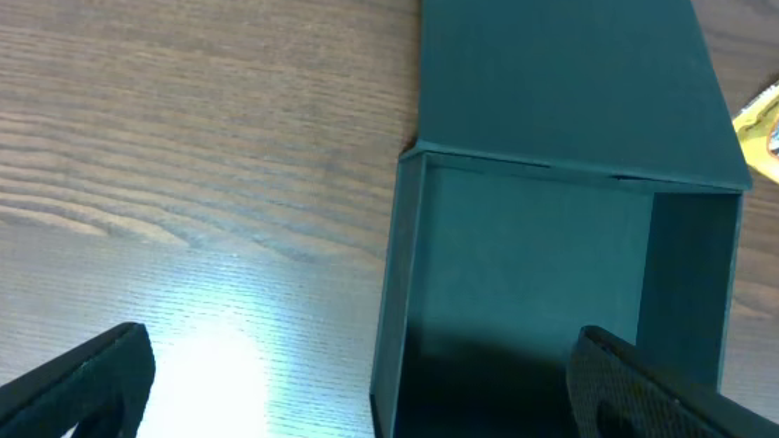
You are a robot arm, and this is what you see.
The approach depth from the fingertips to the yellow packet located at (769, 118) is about 26.5cm.
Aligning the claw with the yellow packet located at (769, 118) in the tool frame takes 31.8cm right and 3.3cm down.
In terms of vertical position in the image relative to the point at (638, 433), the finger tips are further up.
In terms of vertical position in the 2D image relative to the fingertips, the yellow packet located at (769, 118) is further up.
